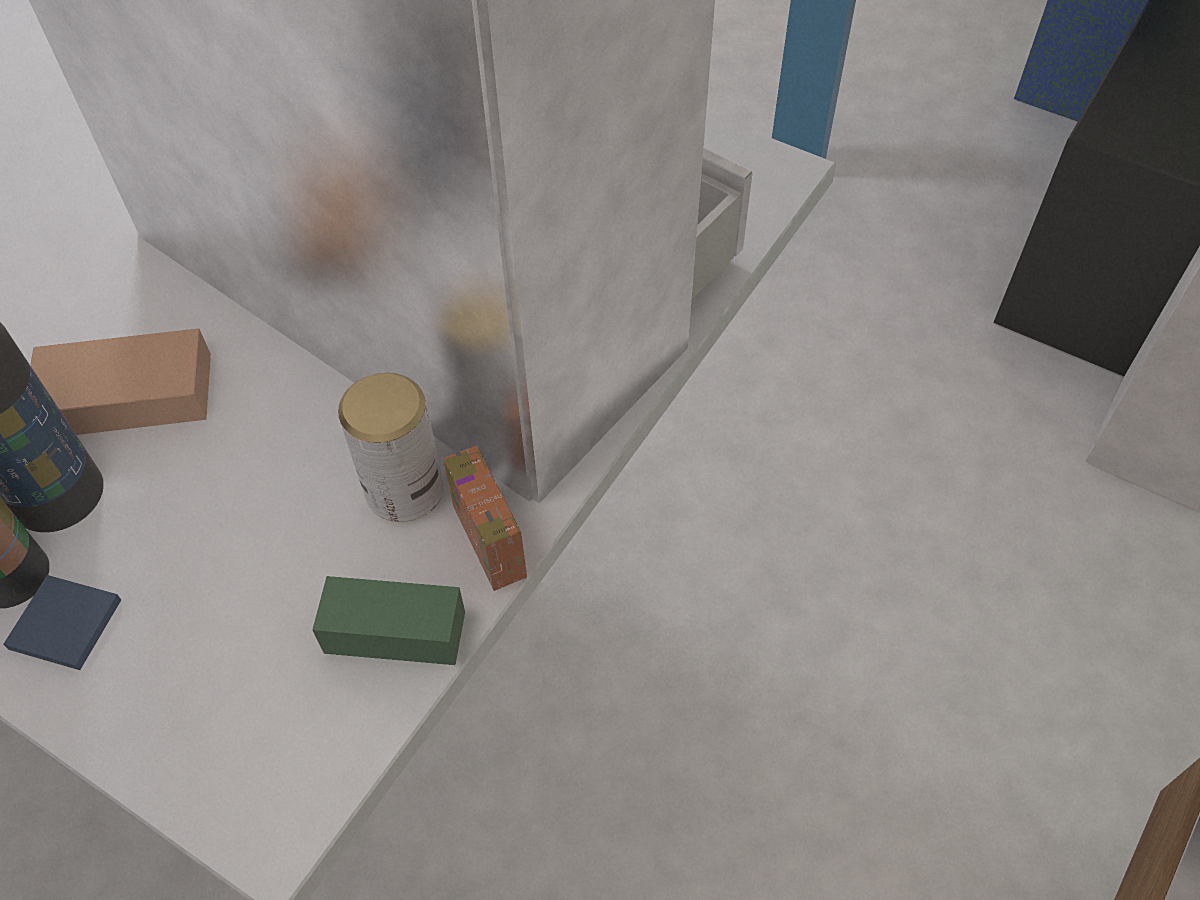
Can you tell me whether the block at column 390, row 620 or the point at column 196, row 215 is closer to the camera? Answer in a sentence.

Of the point at column 196, row 215 and the block at column 390, row 620, the one nearer the lens is the block at column 390, row 620.

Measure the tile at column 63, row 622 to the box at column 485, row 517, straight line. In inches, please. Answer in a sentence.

The box at column 485, row 517 lies at a distance from the tile at column 63, row 622 of about 13.4 inches.

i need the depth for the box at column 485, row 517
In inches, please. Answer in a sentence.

The photo places the box at column 485, row 517 at a depth of 34.3 inches.

